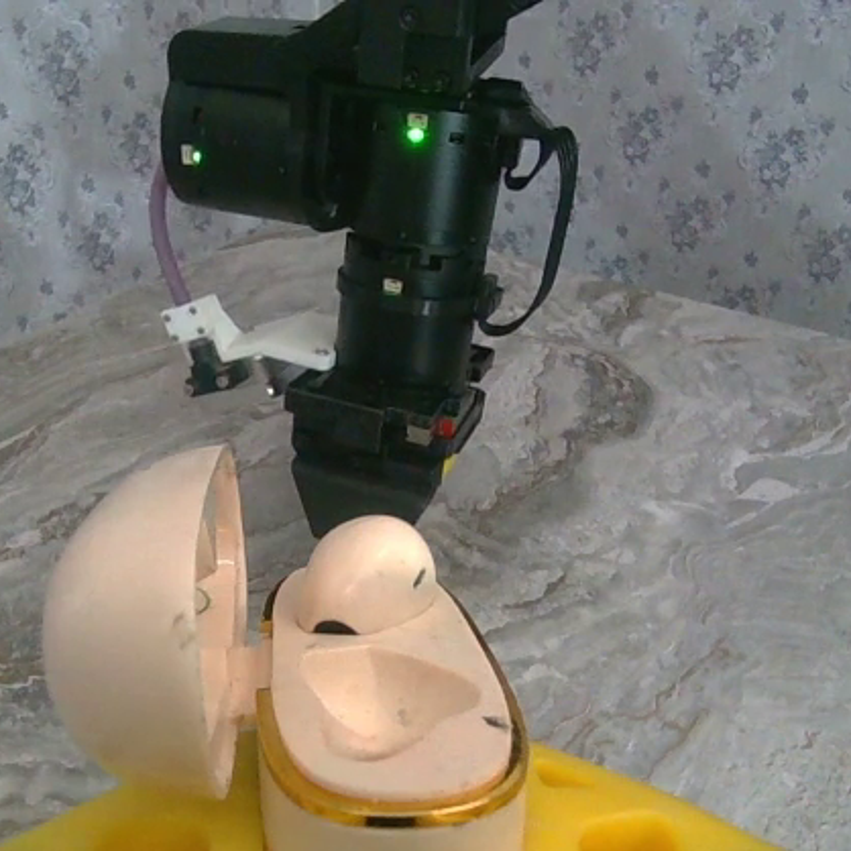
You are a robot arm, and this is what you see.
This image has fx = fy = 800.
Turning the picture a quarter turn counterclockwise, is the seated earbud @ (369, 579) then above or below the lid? Above
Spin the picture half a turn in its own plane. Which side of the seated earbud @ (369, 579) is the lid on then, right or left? Right
